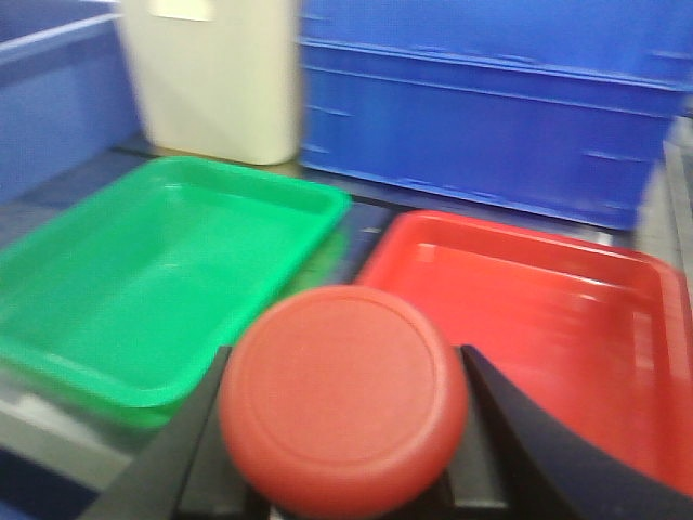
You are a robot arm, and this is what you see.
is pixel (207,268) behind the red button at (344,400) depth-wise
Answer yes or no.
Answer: yes
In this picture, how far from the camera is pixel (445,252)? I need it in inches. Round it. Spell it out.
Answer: twenty-two inches
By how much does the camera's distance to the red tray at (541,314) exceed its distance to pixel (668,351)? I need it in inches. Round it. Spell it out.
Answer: three inches
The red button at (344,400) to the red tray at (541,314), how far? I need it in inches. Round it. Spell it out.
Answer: seventeen inches
